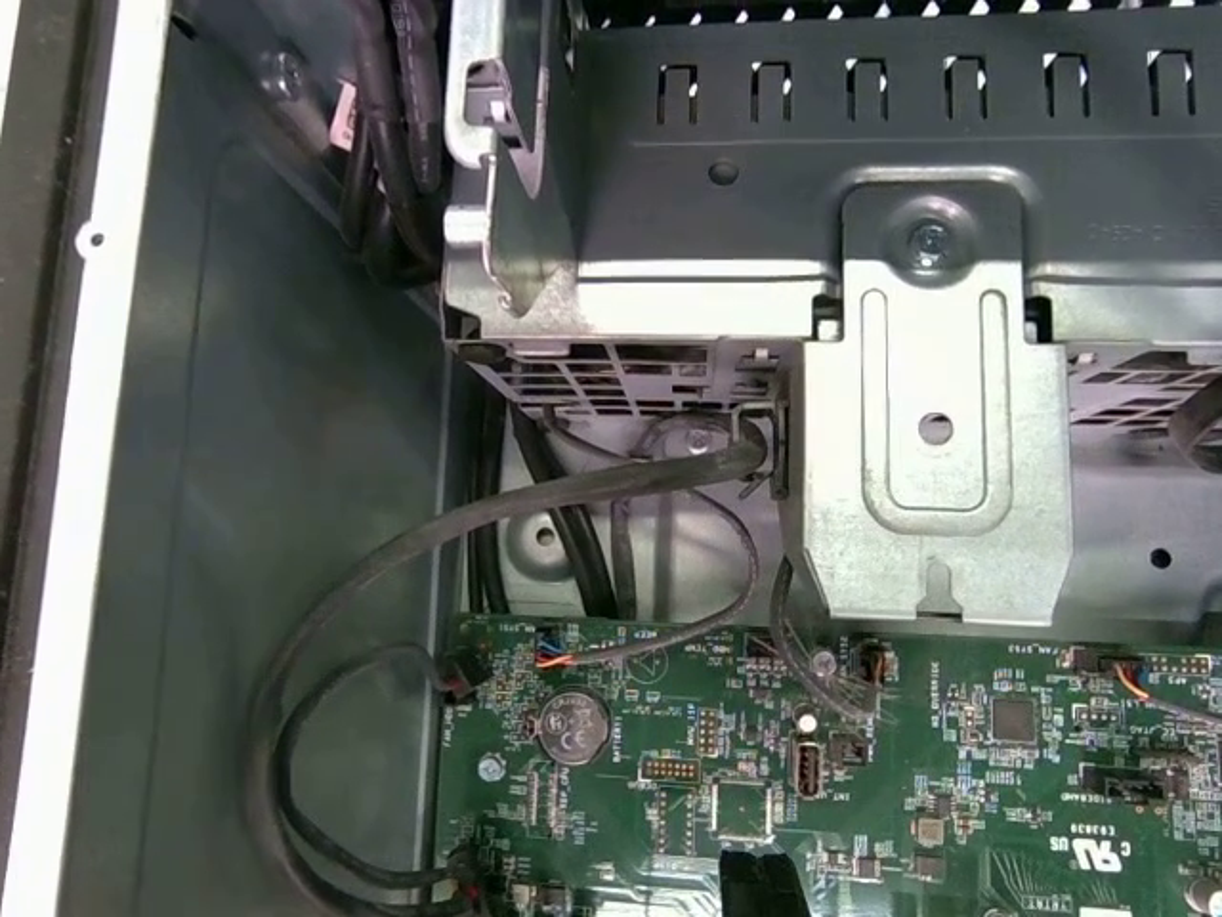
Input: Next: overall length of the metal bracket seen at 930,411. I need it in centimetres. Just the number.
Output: 7.7
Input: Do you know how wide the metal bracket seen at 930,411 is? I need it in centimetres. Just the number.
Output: 4.7
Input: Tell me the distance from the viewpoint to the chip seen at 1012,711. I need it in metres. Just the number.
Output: 0.218
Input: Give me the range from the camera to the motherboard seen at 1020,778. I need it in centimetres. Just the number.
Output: 21.8
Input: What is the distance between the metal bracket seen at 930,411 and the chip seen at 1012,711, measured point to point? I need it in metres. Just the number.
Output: 0.130
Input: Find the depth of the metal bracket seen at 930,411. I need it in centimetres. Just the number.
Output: 13.5
